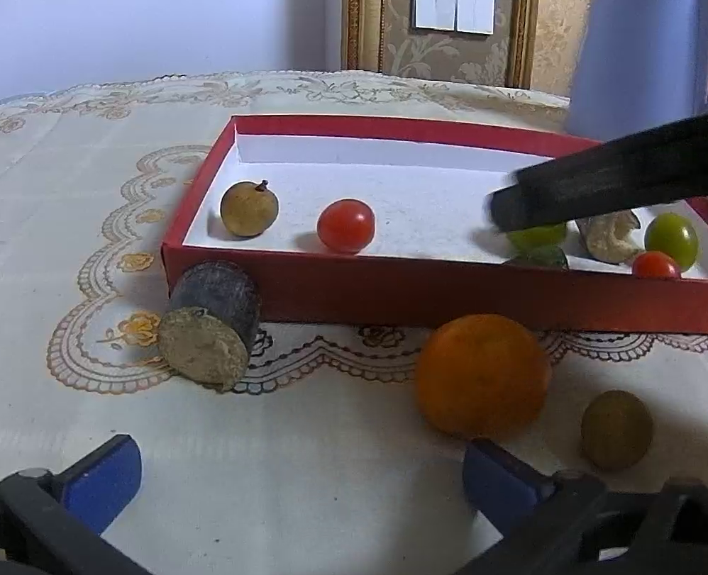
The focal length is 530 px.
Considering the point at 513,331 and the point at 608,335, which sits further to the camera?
the point at 608,335

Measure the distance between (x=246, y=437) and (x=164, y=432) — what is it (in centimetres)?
2.7

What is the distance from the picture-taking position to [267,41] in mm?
884

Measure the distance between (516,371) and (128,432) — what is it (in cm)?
12.2

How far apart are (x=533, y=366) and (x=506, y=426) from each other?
0.065 ft

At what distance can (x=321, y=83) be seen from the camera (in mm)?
587

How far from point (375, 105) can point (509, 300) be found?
1.197ft

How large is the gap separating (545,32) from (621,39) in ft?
2.141

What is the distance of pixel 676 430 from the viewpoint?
0.170 meters

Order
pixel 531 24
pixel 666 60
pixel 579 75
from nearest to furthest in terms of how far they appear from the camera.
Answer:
pixel 666 60
pixel 579 75
pixel 531 24

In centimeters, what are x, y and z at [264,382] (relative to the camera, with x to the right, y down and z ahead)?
(-3.1, 3.3, 17.9)

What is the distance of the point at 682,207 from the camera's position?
1.031 ft

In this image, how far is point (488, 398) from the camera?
0.487ft

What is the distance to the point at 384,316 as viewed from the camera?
0.675ft

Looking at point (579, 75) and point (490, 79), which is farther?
point (490, 79)

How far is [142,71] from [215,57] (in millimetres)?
134

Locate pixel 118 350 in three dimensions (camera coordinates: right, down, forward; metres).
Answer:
(-0.088, 0.023, 0.185)

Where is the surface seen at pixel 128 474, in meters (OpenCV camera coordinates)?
(-0.059, 0.049, 0.124)

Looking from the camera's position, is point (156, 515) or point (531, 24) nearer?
point (156, 515)

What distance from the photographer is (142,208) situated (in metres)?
0.288

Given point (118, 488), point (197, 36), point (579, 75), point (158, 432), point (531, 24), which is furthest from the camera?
point (531, 24)

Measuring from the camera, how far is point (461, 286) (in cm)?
19.8

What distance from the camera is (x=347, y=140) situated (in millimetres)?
345
